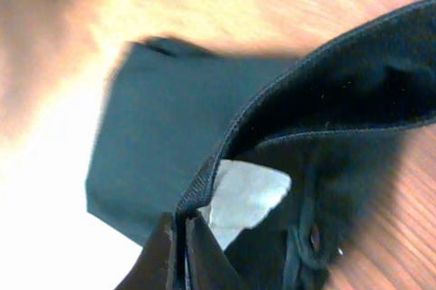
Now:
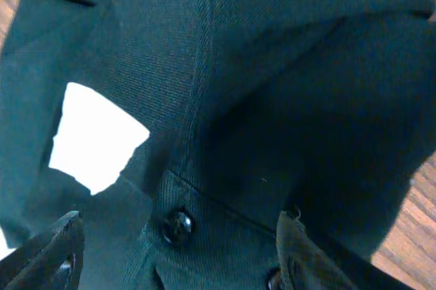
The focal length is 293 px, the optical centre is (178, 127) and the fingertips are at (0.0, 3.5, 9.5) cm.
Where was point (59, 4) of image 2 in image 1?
[158, 54]
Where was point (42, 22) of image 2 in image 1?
[146, 63]
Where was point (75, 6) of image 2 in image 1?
[168, 57]
